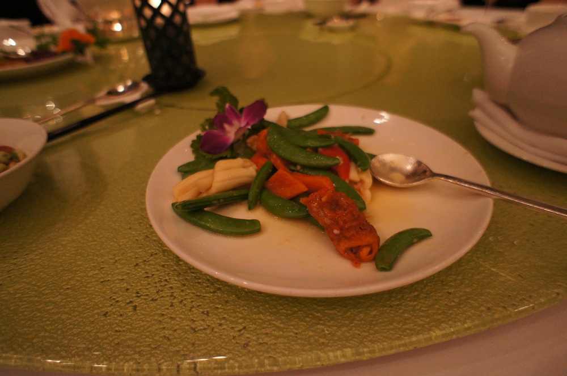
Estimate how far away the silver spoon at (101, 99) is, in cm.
48.6
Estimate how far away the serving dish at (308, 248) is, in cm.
32.3
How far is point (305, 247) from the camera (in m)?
0.309
